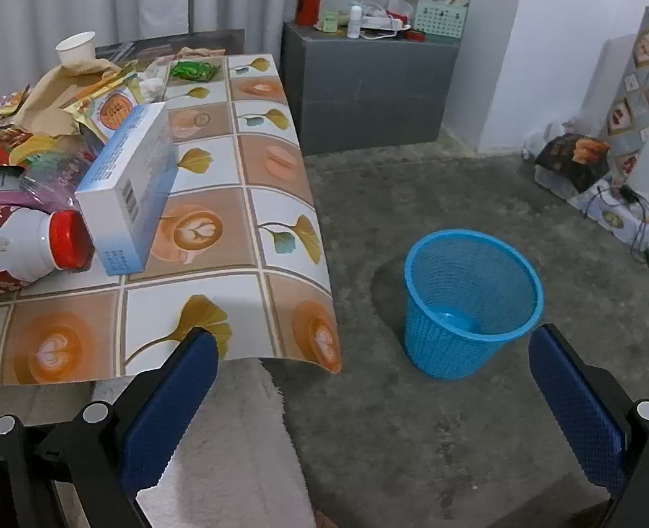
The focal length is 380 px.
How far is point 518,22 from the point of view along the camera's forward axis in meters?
0.981

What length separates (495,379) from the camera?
0.709 metres

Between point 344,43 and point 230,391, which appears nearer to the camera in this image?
point 230,391

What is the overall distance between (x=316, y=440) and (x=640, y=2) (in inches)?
69.44

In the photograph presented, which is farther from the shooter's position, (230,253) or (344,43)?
(344,43)

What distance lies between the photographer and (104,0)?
766 mm

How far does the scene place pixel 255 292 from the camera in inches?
9.79

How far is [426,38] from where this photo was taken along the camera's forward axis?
1.122 m

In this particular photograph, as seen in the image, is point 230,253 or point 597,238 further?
point 597,238

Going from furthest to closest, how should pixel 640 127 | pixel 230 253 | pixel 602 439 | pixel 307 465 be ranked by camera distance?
pixel 640 127 > pixel 307 465 > pixel 230 253 > pixel 602 439

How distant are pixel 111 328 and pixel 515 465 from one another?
2.299 ft

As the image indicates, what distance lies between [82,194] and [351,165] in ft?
3.530

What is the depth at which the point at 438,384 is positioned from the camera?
0.705 meters

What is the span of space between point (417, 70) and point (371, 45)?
0.694 feet

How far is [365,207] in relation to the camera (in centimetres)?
105.1

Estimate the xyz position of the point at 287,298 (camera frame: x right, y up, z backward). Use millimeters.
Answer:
(-24, -23, -250)

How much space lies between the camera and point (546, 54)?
3.658 feet

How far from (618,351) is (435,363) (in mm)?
553

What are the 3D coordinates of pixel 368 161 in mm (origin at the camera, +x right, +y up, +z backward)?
(143, 336, -1216)

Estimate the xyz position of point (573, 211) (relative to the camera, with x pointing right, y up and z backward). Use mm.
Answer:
(883, 176, -1138)

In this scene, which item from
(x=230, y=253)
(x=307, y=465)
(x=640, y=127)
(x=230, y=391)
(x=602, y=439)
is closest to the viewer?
(x=602, y=439)

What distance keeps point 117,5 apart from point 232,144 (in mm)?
893

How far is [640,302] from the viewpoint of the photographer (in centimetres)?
86.2
